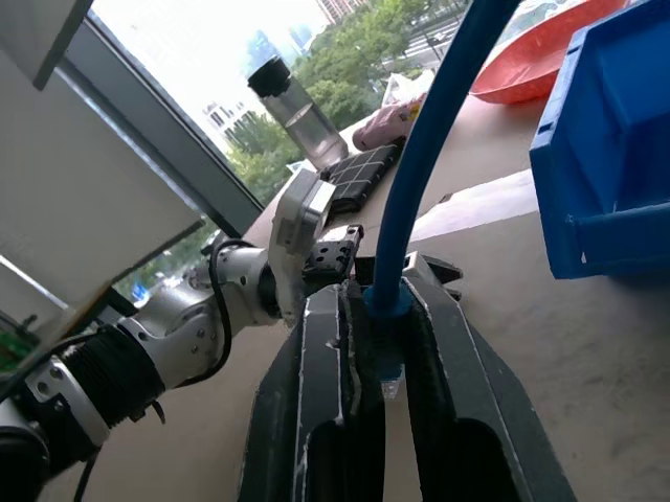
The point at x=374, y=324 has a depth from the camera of eight centimetres.
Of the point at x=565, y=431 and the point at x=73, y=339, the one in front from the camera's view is the point at x=565, y=431.
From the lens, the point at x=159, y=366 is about twenty-seven centimetres away.
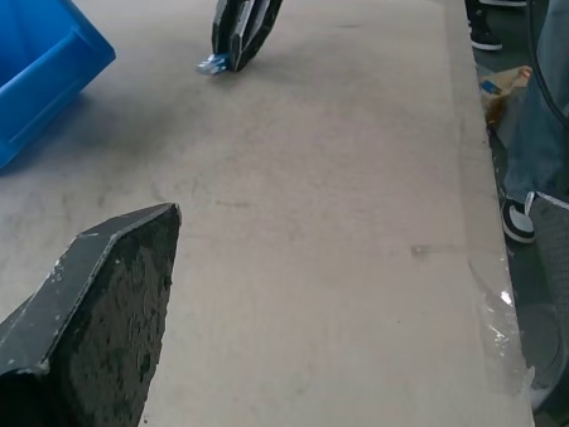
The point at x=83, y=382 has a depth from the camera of six centimetres.
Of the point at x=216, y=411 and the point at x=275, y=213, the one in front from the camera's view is the point at x=216, y=411.
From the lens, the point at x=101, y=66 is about twenty-nine centimetres away.
